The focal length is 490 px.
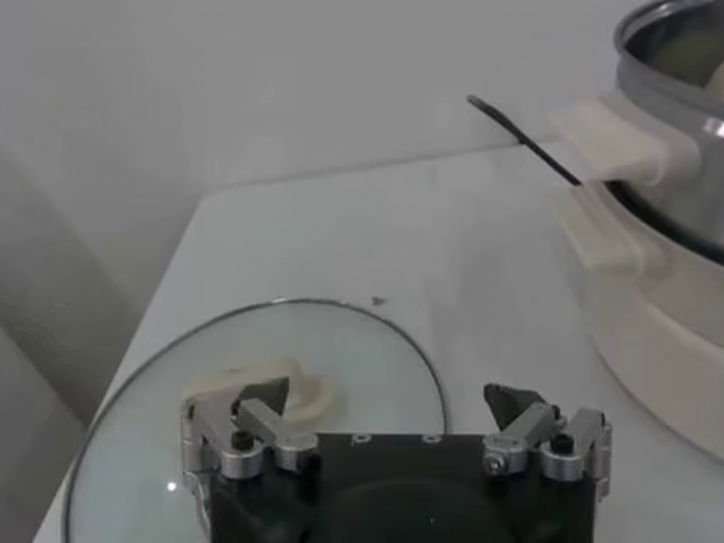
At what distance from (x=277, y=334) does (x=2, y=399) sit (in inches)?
17.98

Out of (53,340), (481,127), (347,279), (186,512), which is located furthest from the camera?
(53,340)

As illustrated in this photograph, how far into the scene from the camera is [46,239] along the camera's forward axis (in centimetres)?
73.7

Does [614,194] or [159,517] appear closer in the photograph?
[614,194]

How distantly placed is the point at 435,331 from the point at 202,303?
243 mm

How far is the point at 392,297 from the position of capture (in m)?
0.471

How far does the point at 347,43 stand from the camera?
0.588 metres

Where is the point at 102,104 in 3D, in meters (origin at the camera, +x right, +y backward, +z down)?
(-0.334, -0.621, -0.215)

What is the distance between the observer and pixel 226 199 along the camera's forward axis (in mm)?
676

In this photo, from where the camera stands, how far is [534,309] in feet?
1.415

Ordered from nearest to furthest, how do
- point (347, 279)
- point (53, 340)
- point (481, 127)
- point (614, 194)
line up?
point (614, 194)
point (347, 279)
point (481, 127)
point (53, 340)

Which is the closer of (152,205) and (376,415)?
(376,415)

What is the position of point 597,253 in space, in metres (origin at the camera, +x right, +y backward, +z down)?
(0.137, -0.280, -0.011)

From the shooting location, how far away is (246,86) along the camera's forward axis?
616mm

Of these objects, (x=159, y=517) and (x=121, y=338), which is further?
(x=121, y=338)

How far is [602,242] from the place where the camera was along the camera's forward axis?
0.284 m

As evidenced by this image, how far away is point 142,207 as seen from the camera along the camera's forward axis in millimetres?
711

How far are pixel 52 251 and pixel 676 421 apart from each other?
82.4 cm

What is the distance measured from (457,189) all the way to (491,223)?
0.285 feet

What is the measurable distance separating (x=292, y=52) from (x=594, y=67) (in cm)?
38.3

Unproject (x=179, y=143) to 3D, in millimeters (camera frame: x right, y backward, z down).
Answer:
(-247, -656, -172)

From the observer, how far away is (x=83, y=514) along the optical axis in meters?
0.334

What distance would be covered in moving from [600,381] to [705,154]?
19.4cm
